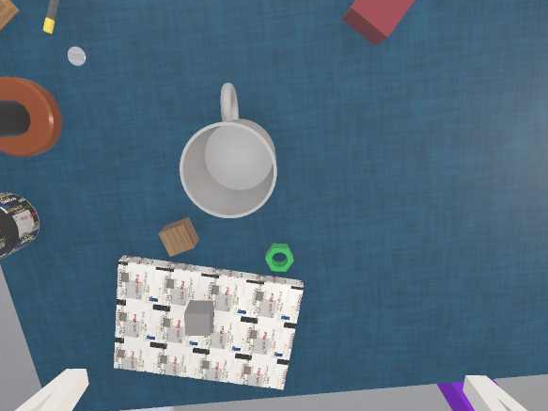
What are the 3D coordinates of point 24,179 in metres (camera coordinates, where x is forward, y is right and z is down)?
(0.438, -0.314, -0.033)

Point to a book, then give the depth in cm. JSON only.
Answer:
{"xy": [238, 325], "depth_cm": 47.5}

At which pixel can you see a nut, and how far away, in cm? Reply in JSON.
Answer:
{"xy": [279, 264], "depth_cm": 46.1}

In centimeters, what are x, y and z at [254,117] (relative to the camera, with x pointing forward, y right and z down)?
(41.9, -2.4, -10.6)

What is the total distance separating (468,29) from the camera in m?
0.395

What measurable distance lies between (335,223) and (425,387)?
1.612 meters

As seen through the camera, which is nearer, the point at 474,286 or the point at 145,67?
the point at 145,67

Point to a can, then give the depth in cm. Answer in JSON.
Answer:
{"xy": [0, 228], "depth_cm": 38.6}

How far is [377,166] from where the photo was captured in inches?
17.17

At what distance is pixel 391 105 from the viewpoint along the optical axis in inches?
16.41

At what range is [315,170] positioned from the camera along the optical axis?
1.434 ft

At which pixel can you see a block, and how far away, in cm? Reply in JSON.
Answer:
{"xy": [179, 237], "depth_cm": 42.5}

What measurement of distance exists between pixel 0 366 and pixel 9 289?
1598 millimetres

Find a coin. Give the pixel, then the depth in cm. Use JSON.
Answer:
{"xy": [76, 55], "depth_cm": 39.8}

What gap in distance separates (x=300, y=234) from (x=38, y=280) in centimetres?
36.3

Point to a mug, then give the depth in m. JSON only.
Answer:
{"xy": [229, 164], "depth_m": 0.430}

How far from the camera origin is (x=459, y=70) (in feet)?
1.334

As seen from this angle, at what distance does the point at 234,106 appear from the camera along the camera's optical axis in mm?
385

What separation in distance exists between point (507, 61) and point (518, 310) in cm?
33.4

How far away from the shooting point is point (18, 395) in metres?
1.669

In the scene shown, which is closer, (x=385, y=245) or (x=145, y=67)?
(x=145, y=67)

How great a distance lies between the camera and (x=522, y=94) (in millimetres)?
414
